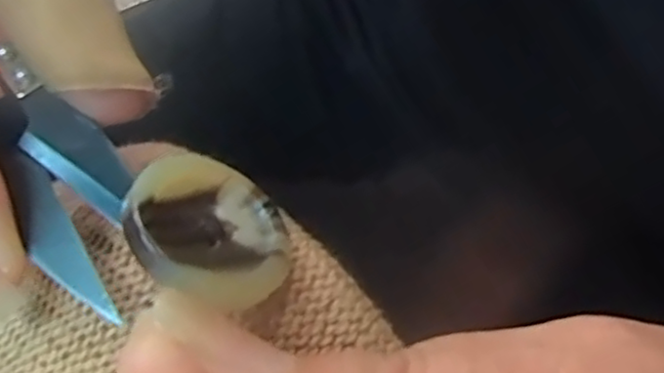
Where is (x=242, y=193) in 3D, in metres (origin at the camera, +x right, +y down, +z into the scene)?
(-0.015, 0.001, 0.113)

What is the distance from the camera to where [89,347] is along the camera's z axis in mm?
106

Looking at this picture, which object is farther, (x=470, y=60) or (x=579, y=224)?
(x=470, y=60)

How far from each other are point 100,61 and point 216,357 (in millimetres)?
50

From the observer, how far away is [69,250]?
10.4 cm

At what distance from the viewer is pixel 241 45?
1.294ft

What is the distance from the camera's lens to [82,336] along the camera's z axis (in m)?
0.106

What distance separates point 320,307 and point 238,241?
0.67 inches

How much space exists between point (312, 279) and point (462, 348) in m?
0.031

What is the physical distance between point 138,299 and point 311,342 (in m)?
0.028

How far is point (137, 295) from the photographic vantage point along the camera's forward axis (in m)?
0.105

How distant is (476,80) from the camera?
28.8 cm

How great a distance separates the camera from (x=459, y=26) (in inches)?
10.84

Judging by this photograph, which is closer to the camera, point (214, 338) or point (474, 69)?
point (214, 338)

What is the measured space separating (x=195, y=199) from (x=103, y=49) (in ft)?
0.088

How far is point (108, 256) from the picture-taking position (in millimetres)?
109

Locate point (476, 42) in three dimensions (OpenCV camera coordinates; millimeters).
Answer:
(57, -57, 269)

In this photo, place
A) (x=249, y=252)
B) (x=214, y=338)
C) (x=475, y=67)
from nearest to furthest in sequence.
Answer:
(x=214, y=338), (x=249, y=252), (x=475, y=67)

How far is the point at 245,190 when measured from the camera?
4.46 inches

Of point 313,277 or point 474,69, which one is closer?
point 313,277

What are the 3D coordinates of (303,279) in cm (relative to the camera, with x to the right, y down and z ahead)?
(-0.5, 1.5, 11.1)

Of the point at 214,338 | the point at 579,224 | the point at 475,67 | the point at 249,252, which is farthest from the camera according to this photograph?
the point at 475,67
